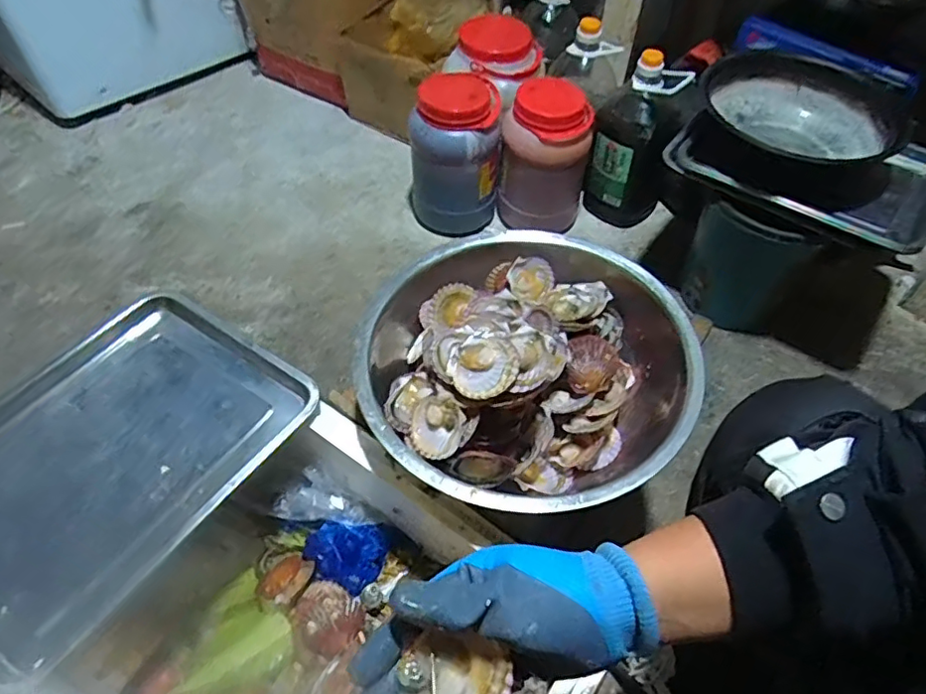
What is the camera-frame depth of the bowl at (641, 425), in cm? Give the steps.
Opposite edges: (352, 373), (706, 373)
Physical span parallel to the image plane: about 40.1 cm
Span in the image = 706 - 352 = 354 px
Focal length: about 590 px
Depth = focal length * physical span / span in the image = 590 * 40.1 / 354 = 66.8 cm
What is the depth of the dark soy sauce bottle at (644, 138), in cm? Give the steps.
Opposite edges: (663, 55), (600, 221)
Physical span parallel to the image plane: about 36.5 cm
Span in the image = sqrt((663 - 600)^2 + (221 - 55)^2) = 178 px
Depth = focal length * physical span / span in the image = 590 * 36.5 / 178 = 121.0 cm
